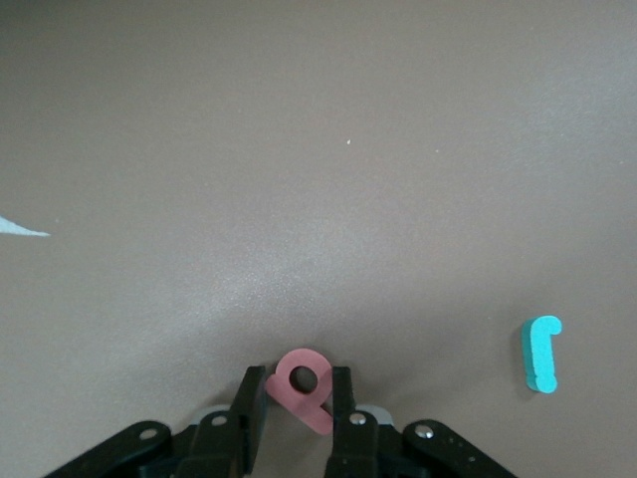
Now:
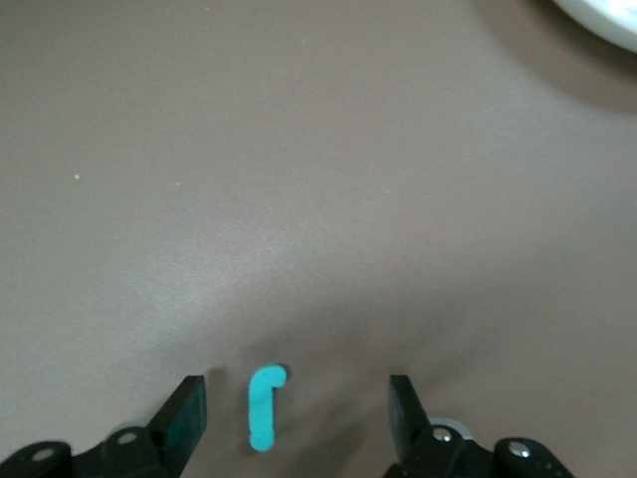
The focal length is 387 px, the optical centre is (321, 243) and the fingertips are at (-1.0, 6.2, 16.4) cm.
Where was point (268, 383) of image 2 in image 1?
[546, 331]
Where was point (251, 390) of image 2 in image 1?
[532, 338]
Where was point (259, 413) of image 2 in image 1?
[541, 358]
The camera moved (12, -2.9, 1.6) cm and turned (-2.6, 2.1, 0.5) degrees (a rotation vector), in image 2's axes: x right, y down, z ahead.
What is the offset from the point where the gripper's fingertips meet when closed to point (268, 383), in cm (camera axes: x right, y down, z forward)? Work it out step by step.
Match in image 1: (546, 331)
Lens distortion: small
Corrected for the turn = (546, 331) rotated by (2.6, -2.1, -0.5) degrees = (526, 309)
Parallax in x = 526 - 268 = 258 px
Pixels from centre = 526 - 321 = 205 px
Depth = (focal length · move right - pixels from centre · move ahead) / parallax = (387 · 12 - 205 · 1.6) / 258 = (4644 - 328) / 258 = 4316 / 258 = 16.7 cm
Right of the camera = (x - centre x) · depth / focal length = (268 - 321) · 16.7 / 387 = -2.3 cm
Down from the camera = (y - centre y) · depth / focal length = (383 - 243) · 16.7 / 387 = 6.0 cm
Offset = (right, down, depth) - fingertips = (-2.3, 6.0, 16.7) - (-1.0, 6.2, 16.4) = (-1.3, -0.2, 0.3) cm
Between the fingers? yes
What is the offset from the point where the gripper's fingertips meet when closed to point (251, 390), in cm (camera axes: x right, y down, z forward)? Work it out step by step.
Match in image 1: (532, 338)
Lens distortion: small
Corrected for the turn = (532, 338) rotated by (2.6, -2.1, -0.5) degrees = (513, 316)
Parallax in x = 513 - 251 = 262 px
Pixels from centre = 513 - 321 = 192 px
Depth = (focal length · move right - pixels from centre · move ahead) / parallax = (387 · 12 - 192 · 1.6) / 262 = (4644 - 307.2) / 262 = 4336.8 / 262 = 16.6 cm
Right of the camera = (x - centre x) · depth / focal length = (251 - 321) · 16.6 / 387 = -3.0 cm
Down from the camera = (y - centre y) · depth / focal length = (390 - 243) · 16.6 / 387 = 6.3 cm
Offset = (right, down, depth) - fingertips = (-3.0, 6.3, 16.6) - (-1.0, 6.2, 16.4) = (-2.0, 0.1, 0.2) cm
Between the fingers? yes
